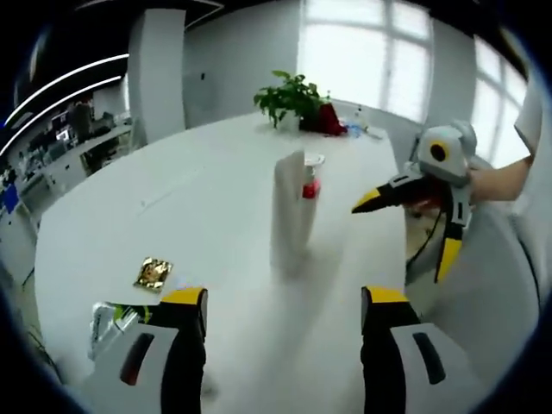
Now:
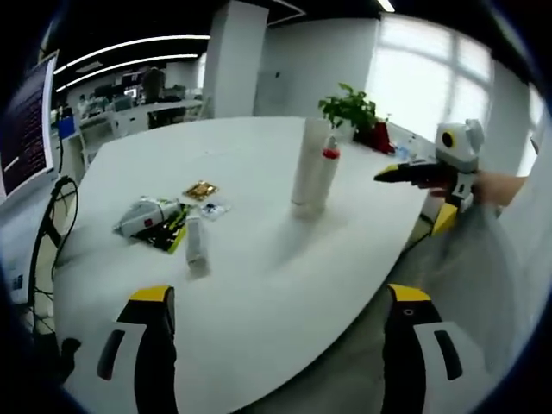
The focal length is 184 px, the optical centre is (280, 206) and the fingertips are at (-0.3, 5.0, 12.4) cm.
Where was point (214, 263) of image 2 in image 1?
[218, 382]
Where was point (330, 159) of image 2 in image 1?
[311, 199]
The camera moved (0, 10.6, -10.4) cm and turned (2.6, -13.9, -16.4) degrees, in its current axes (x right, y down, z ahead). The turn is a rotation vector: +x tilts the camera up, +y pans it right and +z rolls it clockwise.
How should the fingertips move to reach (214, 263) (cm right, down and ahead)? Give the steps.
Match in image 1: (218, 382)
Lens distortion: too large to triangulate
Estimated depth ≈ 24.8 cm
Right of the camera ≈ -9.6 cm
Down from the camera ≈ 8.4 cm
Offset = (right, down, depth) - fingertips = (-9.6, 8.4, 24.8) - (-0.3, 5.0, 12.4) = (-9.3, 3.4, 12.4) cm
Is that point where the fingertips would close? no
